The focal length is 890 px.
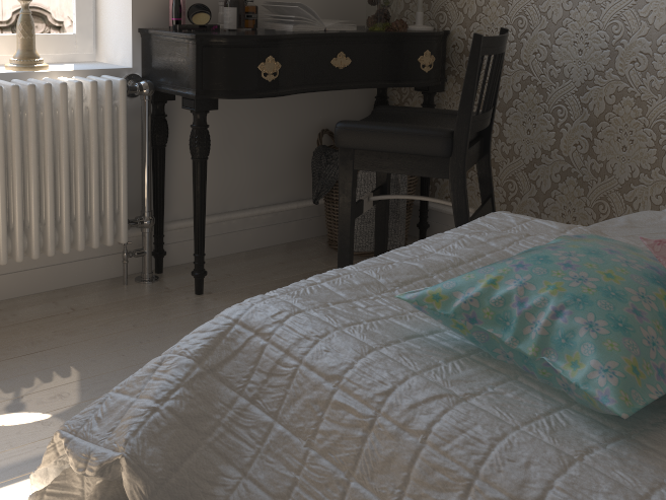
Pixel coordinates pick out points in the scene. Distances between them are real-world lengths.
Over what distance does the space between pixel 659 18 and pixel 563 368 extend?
75.5 inches

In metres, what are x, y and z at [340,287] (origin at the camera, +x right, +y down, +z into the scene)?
(0.01, 0.06, 1.42)

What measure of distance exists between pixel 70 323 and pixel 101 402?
1271mm

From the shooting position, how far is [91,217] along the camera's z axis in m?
2.73

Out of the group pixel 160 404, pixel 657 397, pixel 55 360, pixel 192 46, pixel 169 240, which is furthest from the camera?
pixel 169 240

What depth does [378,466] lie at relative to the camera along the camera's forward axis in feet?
3.59

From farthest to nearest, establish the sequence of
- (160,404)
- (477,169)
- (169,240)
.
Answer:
1. (169,240)
2. (477,169)
3. (160,404)

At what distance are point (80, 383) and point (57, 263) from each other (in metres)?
0.73

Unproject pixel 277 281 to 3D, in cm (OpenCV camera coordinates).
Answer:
(-19, 10, 302)

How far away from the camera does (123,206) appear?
2.78m

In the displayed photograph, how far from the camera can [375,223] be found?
3.02 metres

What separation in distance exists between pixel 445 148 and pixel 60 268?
1.29 meters

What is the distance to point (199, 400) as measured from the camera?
130 centimetres

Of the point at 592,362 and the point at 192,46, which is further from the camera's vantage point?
the point at 192,46

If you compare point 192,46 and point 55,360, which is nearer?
point 55,360

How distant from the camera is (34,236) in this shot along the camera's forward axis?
262cm

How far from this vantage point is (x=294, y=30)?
290 centimetres

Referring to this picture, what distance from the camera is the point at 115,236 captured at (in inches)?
112

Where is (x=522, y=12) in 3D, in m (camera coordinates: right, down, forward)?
(0.65, -0.81, 3.00)

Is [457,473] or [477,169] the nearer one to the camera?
[457,473]

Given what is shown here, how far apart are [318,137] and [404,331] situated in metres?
2.18

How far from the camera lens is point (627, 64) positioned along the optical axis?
2.74 m

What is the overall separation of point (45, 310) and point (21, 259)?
0.18 metres
